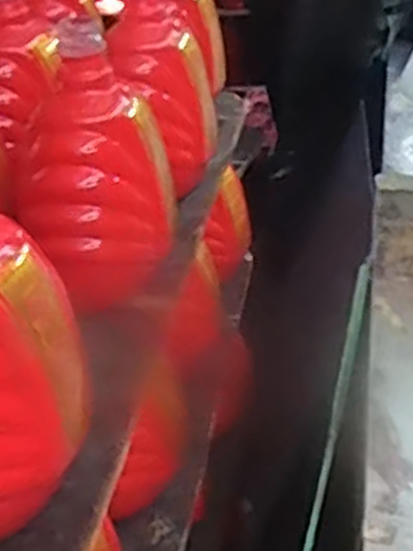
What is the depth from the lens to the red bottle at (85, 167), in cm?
50.4
